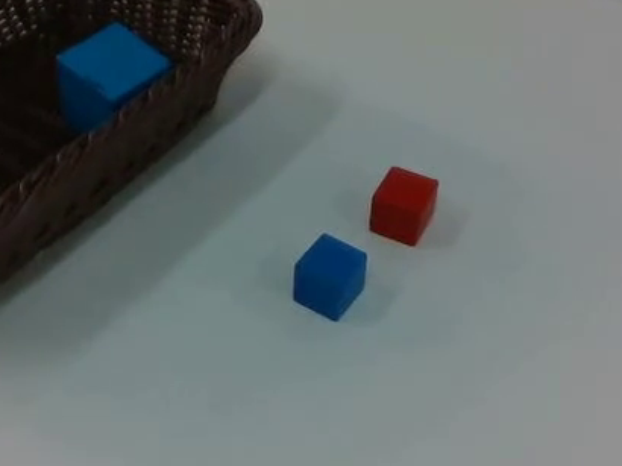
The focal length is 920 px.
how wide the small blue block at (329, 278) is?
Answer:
Close to 4cm.
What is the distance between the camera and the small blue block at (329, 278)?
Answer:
48cm from the camera.
